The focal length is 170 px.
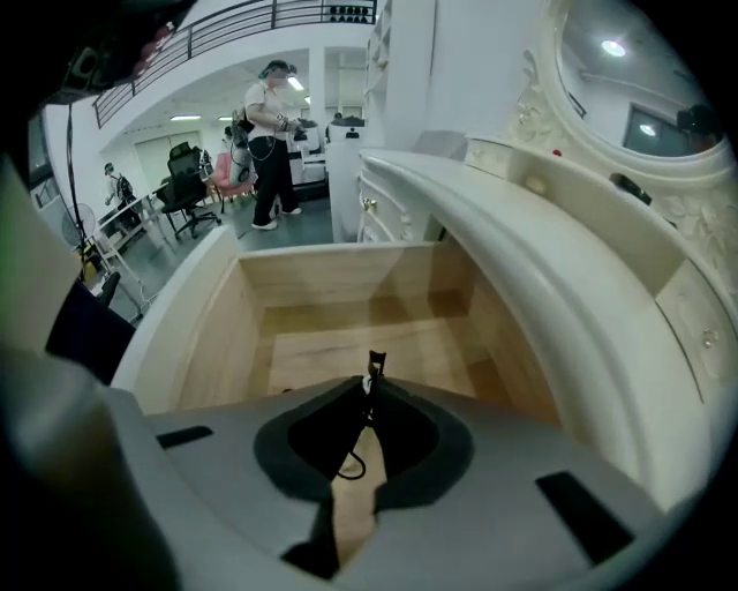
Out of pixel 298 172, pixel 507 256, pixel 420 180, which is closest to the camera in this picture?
pixel 507 256

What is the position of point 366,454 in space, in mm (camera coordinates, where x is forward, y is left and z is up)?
(118, 1, -140)

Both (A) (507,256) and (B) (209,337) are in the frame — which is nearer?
(A) (507,256)

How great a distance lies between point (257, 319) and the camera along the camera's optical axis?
17.9cm

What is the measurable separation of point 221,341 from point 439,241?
0.22 metres

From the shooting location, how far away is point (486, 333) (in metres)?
0.17

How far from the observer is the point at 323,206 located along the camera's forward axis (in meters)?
2.20

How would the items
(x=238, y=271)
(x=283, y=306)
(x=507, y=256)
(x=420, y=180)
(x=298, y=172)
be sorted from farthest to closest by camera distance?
(x=298, y=172)
(x=283, y=306)
(x=420, y=180)
(x=238, y=271)
(x=507, y=256)

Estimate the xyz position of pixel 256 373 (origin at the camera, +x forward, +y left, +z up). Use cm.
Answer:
(15.0, 11.1, -8.2)

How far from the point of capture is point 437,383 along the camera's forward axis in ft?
0.49

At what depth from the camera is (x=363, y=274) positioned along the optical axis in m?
0.18

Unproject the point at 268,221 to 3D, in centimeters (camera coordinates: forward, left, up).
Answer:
(175.9, 113.0, 81.3)

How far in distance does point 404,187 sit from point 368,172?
0.19m

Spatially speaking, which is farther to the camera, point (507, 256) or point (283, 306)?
point (283, 306)

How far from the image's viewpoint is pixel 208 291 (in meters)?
0.11

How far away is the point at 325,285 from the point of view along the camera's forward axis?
18.6 cm

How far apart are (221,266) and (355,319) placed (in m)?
0.15

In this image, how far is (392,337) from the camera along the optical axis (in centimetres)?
18.4

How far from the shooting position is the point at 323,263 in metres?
0.16

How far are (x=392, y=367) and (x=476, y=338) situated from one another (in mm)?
107

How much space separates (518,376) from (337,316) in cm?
19.9

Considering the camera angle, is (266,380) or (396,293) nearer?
(266,380)

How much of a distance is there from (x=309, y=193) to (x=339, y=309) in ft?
8.91
